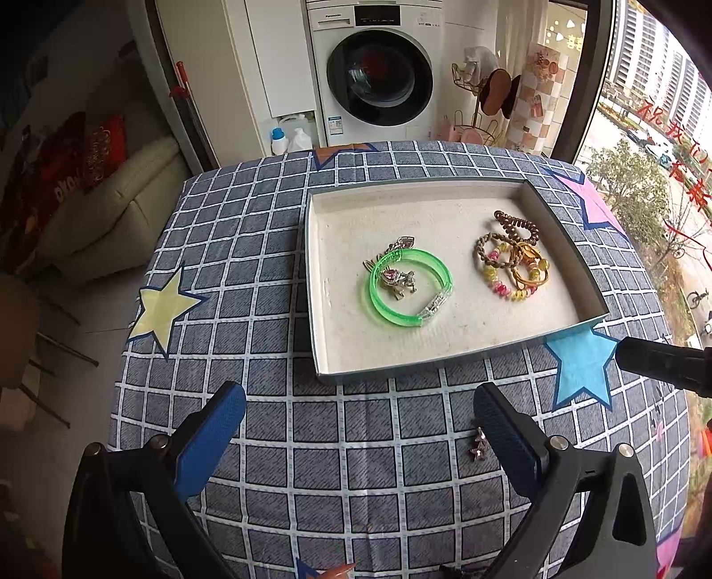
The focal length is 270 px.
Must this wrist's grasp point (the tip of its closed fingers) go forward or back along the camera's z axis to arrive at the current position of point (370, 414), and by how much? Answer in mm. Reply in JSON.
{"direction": "forward", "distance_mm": 74}

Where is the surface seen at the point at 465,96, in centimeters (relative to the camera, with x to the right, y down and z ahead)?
(53.5, -104.1, 100.7)

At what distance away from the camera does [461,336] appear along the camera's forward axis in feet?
0.752

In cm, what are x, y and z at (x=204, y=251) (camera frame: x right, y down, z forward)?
(-19.8, -6.8, 30.9)

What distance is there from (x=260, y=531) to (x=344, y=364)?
166 millimetres

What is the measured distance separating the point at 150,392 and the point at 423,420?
273mm

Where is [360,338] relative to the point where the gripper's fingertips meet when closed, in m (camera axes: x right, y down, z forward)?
(0.002, -0.006, 0.106)

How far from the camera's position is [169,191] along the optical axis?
0.928 m

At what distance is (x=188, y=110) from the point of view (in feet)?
2.355

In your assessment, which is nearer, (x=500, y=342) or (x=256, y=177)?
(x=500, y=342)

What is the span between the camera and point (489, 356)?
0.213m

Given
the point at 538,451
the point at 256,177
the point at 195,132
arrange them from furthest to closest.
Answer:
the point at 195,132 → the point at 256,177 → the point at 538,451

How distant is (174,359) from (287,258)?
0.548 ft

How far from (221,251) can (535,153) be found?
1.183 m

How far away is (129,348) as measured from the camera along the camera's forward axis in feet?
0.791

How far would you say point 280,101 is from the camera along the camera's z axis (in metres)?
1.058

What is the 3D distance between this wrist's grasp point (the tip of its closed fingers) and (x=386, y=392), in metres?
0.093

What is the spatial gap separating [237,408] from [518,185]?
0.391 metres

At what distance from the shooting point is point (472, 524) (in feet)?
0.495

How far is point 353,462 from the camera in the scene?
0.186m

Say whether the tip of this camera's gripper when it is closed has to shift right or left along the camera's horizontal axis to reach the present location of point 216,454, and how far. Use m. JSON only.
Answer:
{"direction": "left", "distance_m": 0.049}

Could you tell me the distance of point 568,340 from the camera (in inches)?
8.61

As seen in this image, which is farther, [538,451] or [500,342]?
[500,342]

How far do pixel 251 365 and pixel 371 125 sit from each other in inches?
53.93

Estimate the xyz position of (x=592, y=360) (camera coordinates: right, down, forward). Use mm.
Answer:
(243, 59, 204)

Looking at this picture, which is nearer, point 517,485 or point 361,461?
point 517,485

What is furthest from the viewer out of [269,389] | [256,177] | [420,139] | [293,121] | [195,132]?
[420,139]
